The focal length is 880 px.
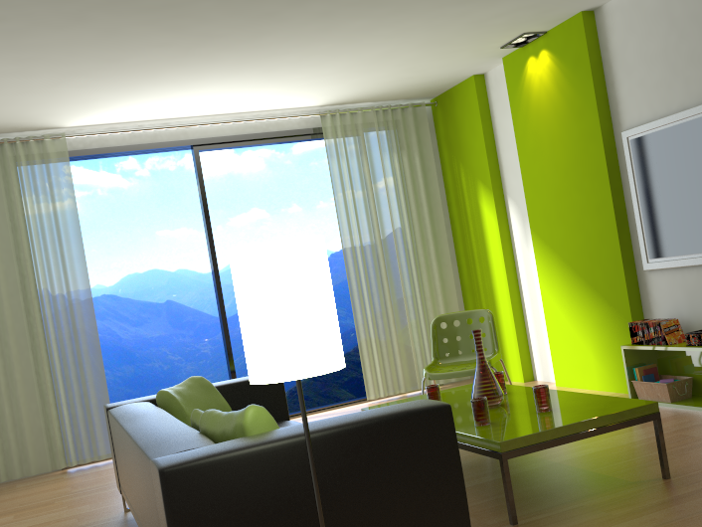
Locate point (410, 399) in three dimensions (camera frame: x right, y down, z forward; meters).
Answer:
(0.35, 0.80, 5.18)

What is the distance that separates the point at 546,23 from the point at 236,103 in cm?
253

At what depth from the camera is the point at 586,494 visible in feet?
12.5

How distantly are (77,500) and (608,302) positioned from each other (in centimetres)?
377

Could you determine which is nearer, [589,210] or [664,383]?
[664,383]

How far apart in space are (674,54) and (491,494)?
294 centimetres

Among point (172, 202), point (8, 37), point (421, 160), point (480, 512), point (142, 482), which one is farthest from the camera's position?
point (172, 202)

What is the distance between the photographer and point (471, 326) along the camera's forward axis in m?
6.05

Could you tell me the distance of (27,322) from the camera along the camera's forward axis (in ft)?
22.6

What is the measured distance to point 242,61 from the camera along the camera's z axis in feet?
19.3

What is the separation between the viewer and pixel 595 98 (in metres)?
5.91

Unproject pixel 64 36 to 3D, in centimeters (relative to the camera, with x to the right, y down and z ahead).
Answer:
(-153, -122, 483)

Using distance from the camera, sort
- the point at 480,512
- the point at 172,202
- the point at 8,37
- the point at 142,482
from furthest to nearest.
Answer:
1. the point at 172,202
2. the point at 8,37
3. the point at 480,512
4. the point at 142,482

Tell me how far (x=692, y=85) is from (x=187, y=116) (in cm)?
400

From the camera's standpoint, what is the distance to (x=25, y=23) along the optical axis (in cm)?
454

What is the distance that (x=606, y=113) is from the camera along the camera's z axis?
5.92m

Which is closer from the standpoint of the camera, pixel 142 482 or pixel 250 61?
pixel 142 482

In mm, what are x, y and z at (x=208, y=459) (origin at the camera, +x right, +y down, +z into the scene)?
(-443, 612, 2764)

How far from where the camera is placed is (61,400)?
6.88 meters

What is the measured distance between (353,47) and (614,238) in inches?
86.0

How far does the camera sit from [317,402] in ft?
45.3

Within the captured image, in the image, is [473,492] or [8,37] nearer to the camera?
[473,492]

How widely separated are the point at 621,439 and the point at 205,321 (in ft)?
31.7
